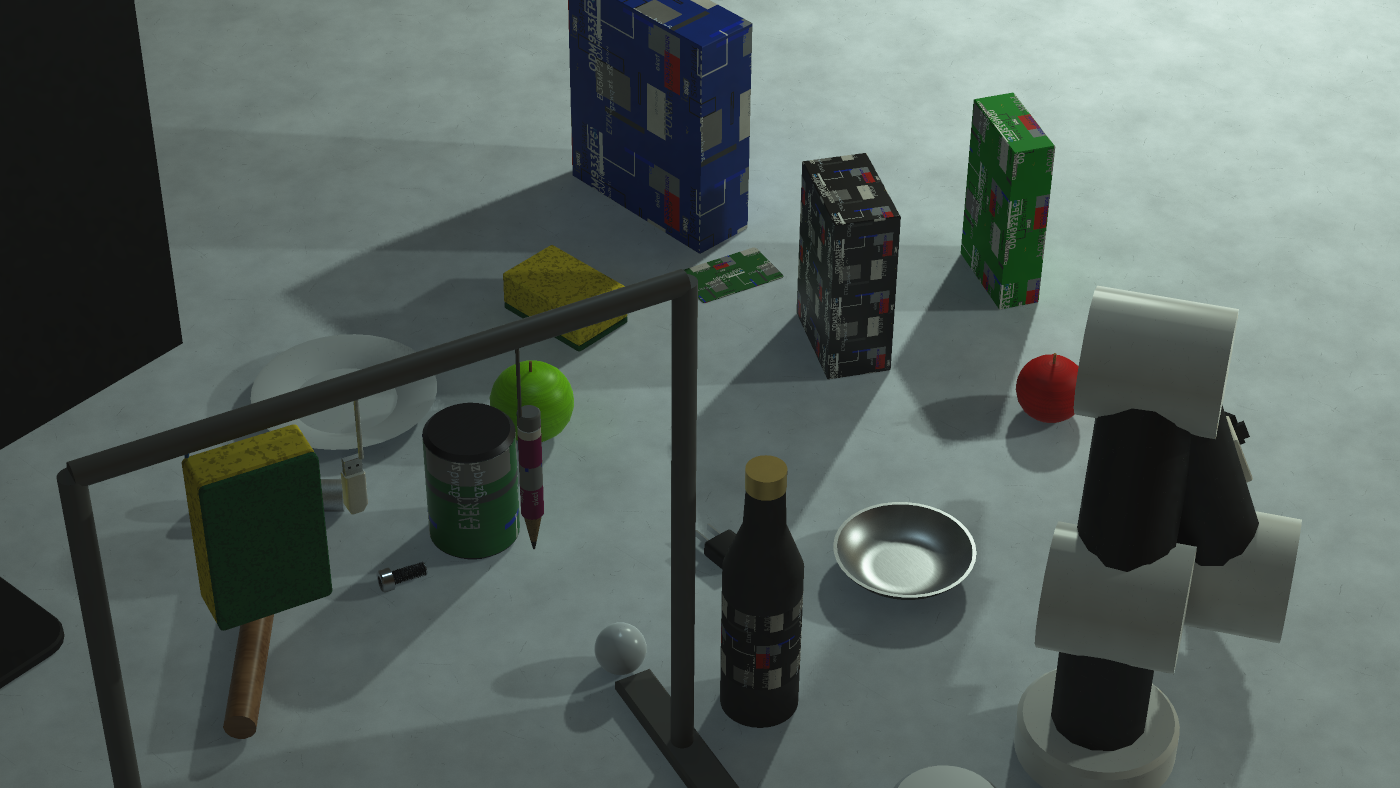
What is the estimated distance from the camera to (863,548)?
2167mm

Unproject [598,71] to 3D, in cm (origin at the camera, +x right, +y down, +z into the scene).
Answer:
(-9.5, -30.1, 248.8)

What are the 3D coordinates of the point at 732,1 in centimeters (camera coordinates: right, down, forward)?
(3.5, -42.1, 286.0)

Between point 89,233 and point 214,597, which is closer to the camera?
point 214,597

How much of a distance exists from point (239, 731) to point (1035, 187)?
0.854 m

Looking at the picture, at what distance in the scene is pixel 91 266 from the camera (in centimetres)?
203.8

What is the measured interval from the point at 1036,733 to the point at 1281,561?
0.722ft

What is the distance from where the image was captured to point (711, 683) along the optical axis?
205.3 cm

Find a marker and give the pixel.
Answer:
[530,469]

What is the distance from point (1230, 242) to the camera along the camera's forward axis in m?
2.518

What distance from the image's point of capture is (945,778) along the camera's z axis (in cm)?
193.0

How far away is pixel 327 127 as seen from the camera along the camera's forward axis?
266.0 centimetres

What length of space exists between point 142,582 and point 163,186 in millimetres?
567

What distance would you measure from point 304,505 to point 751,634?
17.62 inches

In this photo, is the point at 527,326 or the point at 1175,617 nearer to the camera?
the point at 527,326

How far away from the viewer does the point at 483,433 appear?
211.4 centimetres

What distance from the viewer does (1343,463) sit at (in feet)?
7.433

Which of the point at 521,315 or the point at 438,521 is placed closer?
the point at 438,521

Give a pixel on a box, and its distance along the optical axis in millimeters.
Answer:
(847, 265), 2275 millimeters
